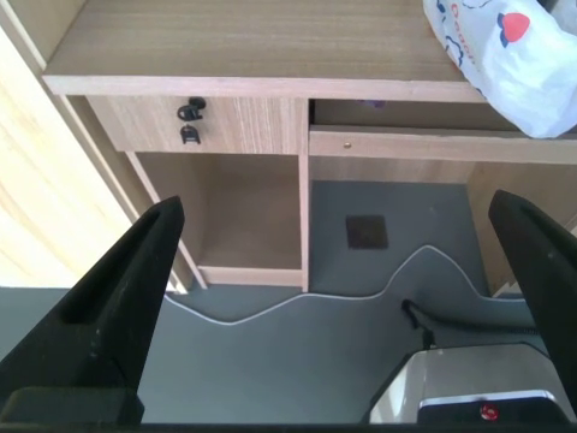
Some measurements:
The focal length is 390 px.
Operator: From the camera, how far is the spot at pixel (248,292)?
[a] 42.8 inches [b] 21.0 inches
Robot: a
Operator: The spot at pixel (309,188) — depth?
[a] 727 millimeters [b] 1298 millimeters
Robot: a
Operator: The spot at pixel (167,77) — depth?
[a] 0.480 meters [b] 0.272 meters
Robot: a
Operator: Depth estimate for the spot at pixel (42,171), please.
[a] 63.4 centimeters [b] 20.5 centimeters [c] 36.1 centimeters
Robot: a
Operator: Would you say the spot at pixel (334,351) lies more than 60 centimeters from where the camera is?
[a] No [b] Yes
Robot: b
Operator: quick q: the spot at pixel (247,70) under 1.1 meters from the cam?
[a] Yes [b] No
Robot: a
